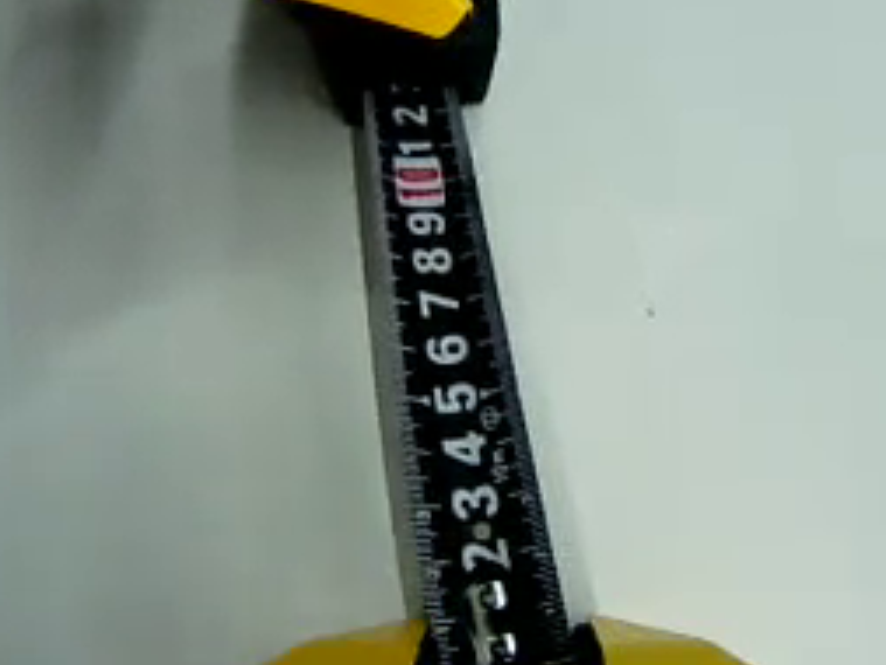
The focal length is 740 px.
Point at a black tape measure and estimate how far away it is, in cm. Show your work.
Pixel: (464, 467)
Opposite edges: (385, 395), (511, 369)
Size in pixels = sqrt((511 - 385)^2 + (395 - 369)^2) = 129 px
Physical size: about 2.3 cm
Distance = focal length * physical size / size in pixels = 740 * 2.3 / 129 = 13.2 cm
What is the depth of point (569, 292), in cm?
15.8
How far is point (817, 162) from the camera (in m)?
0.174
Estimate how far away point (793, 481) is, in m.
0.137
